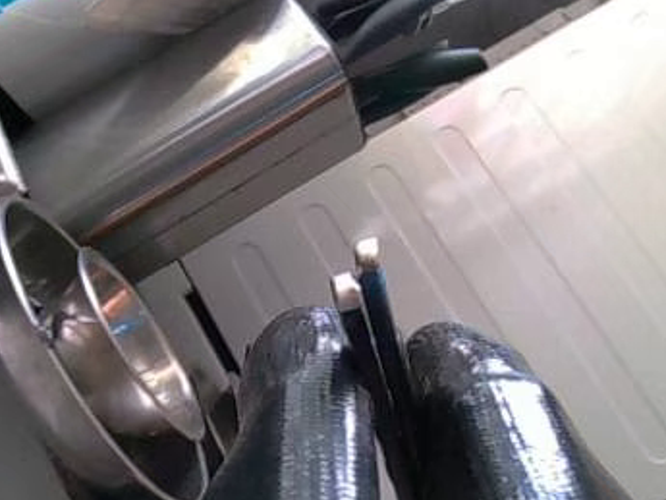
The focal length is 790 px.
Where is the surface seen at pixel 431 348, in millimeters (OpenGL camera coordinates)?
(11, -11, -87)

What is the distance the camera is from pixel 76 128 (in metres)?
0.530

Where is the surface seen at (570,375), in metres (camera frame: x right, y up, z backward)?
(0.229, -0.123, -0.745)

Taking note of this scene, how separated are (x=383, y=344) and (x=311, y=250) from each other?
0.740m

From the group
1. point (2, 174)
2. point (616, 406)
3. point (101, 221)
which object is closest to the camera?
point (2, 174)

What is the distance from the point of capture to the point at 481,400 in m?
0.073

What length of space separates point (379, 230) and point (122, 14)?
0.376 metres

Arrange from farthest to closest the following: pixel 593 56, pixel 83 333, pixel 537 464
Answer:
pixel 593 56 → pixel 83 333 → pixel 537 464

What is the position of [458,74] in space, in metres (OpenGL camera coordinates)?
(0.086, 0.120, -0.545)

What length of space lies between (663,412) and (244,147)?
1.554 ft

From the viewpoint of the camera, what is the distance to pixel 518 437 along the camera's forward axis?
0.220 feet

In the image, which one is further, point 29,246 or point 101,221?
point 101,221

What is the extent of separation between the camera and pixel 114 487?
351 millimetres

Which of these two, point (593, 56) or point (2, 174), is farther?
point (593, 56)

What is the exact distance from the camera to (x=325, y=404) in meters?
0.070

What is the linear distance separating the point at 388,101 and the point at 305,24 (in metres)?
0.084

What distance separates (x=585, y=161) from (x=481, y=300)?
182mm

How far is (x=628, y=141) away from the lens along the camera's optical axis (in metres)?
0.807

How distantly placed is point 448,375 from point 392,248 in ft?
2.397

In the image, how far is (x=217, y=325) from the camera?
2.665 ft

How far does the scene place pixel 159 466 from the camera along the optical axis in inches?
16.42

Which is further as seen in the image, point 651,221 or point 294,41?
point 651,221

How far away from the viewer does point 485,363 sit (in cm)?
7.9
